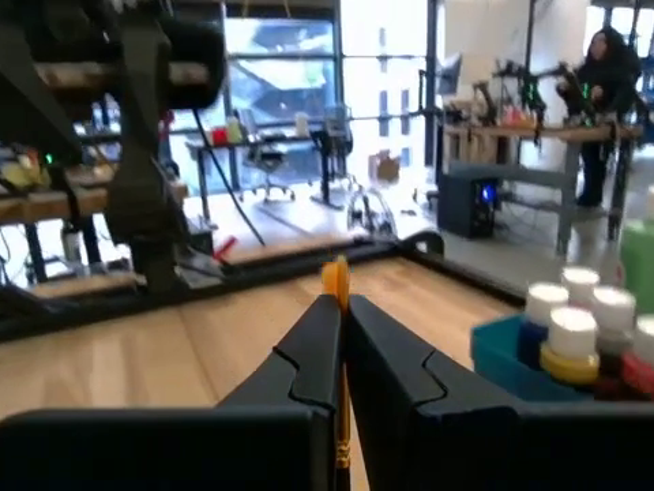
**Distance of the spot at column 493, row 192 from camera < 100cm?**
no

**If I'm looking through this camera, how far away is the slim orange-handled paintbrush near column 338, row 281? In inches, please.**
It's 4.1in away.

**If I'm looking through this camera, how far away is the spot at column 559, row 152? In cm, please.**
It's about 320.6cm away.

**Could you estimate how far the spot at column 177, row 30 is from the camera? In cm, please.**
About 26.2cm from the camera.

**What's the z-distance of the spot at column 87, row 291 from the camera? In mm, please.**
Depth: 575mm.

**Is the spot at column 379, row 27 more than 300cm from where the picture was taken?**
yes

